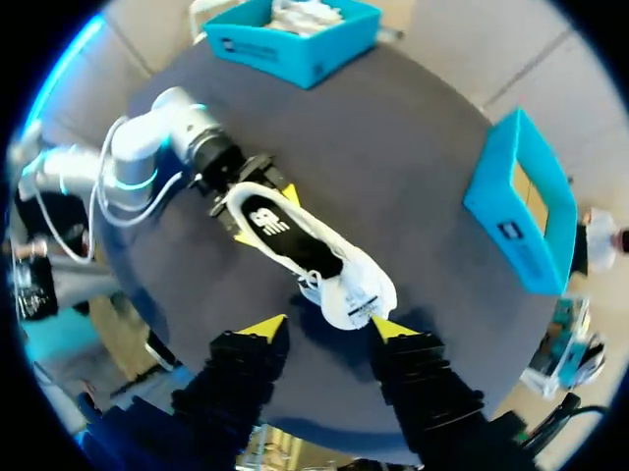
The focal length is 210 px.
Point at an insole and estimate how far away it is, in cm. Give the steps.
Pixel: (271, 225)
Edge pixels: (278, 254), (300, 227)
Size in pixels = sqrt((300 - 278)**2 + (254 - 227)**2) = 35 px
Physical size ~ 5.3 cm
Depth = focal length * physical size / size in pixels = 210 * 5.3 / 35 = 31.8 cm
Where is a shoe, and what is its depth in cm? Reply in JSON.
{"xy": [300, 239], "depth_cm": 30.2}
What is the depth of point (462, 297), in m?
0.36
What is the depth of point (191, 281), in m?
0.33
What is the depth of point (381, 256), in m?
0.35
